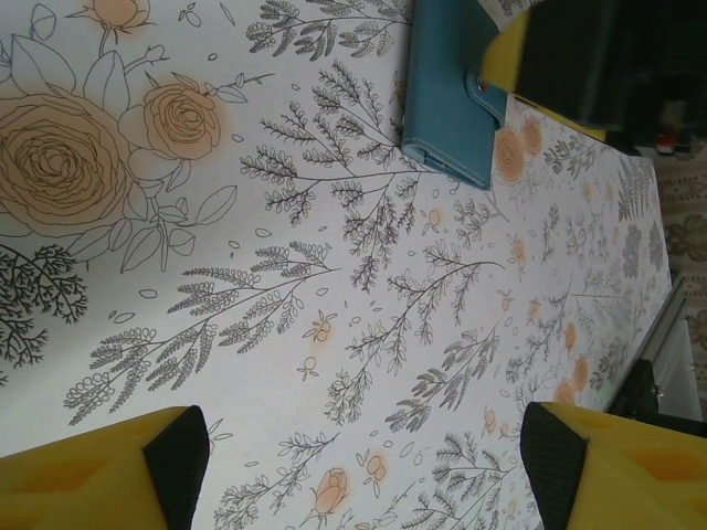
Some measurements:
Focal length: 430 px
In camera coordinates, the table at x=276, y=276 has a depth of 172 millimeters.
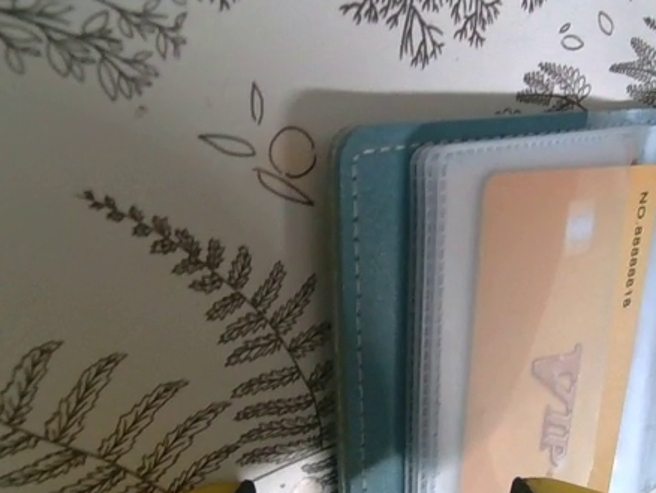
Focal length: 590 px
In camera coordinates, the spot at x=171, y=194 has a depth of 78 millimeters.
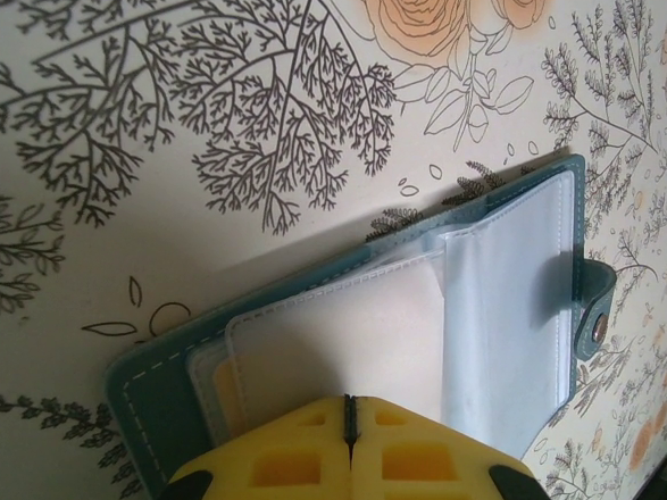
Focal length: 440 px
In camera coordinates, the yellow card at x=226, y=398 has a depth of 83 millimeters.
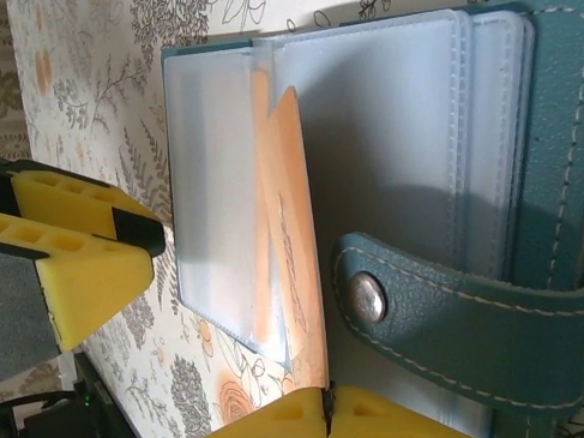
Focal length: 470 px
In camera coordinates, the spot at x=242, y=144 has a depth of 143 millimeters.
